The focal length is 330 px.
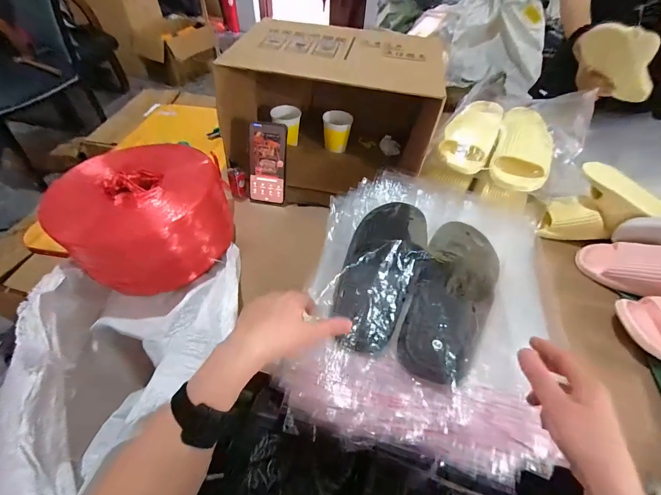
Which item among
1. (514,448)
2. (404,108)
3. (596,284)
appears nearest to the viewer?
(514,448)

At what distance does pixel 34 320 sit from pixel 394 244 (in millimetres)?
512

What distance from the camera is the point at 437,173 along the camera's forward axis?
720mm

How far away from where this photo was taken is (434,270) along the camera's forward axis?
1.541 feet

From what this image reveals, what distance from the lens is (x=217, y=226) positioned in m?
0.57

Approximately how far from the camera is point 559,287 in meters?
0.64

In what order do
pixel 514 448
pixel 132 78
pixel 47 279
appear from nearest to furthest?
pixel 514 448 → pixel 47 279 → pixel 132 78

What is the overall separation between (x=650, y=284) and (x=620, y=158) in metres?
0.67

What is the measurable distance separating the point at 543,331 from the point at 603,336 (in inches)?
6.72

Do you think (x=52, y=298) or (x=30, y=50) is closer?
(x=52, y=298)

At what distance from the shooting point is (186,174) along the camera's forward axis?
536 mm

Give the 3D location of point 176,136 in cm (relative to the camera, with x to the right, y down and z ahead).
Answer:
(-45.1, -32.9, 96.3)

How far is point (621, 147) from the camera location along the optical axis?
102.8 cm

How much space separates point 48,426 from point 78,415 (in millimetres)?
58

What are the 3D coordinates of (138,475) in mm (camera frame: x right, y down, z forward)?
(-179, 212, 309)

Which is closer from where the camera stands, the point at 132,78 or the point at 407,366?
the point at 407,366

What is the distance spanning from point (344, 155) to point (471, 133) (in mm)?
292

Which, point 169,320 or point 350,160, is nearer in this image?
point 169,320

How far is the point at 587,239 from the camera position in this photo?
0.69 metres

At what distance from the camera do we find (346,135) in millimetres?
806

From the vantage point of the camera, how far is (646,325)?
1.722 feet

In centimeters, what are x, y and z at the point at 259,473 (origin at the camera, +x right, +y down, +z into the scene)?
(-10.3, 32.7, 48.6)

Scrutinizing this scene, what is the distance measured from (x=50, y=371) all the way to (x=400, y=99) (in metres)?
0.85
